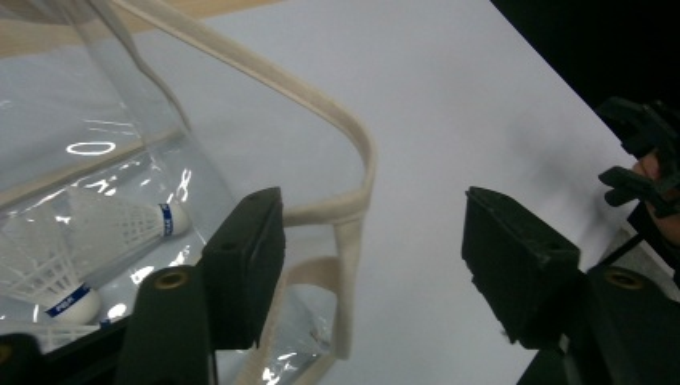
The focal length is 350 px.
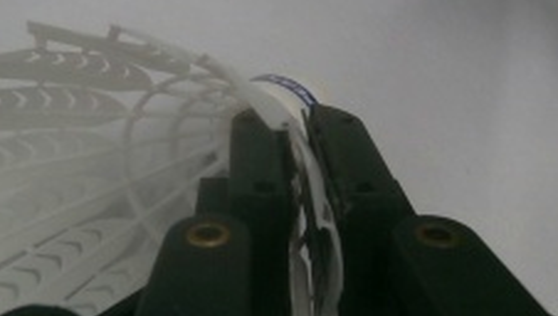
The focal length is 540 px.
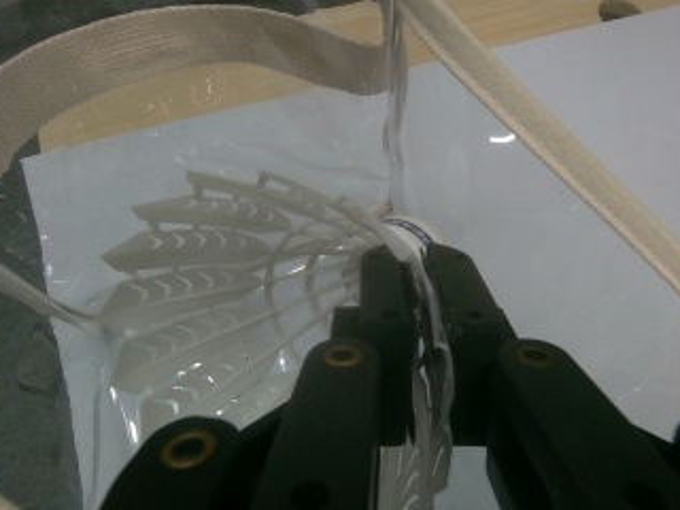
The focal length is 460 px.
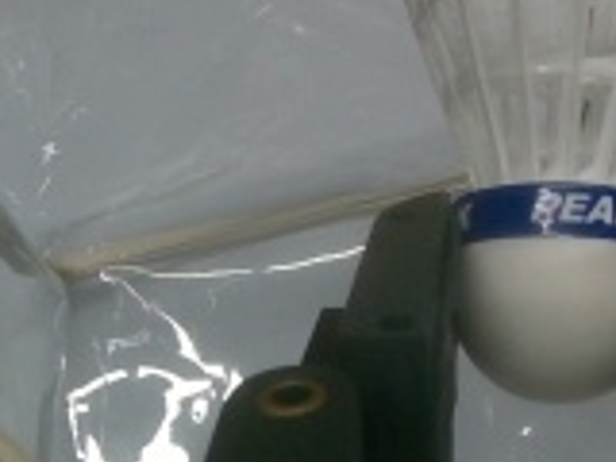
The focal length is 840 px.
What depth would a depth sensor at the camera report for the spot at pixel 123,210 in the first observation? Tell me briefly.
Estimated at 278 mm.
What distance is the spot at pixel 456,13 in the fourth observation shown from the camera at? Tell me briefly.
92 mm or so.
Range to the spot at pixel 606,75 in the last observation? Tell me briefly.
87 mm, roughly.
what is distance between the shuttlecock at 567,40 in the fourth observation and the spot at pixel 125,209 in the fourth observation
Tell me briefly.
I get 271 mm.
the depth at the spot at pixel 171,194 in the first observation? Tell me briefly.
Approximately 298 mm.
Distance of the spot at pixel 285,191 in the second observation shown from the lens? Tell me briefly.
Depth: 84 mm.
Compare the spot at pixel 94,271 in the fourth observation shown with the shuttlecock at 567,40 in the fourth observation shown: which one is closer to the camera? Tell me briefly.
The shuttlecock at 567,40 in the fourth observation shown is closest.
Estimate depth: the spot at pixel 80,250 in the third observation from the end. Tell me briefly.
94 mm.
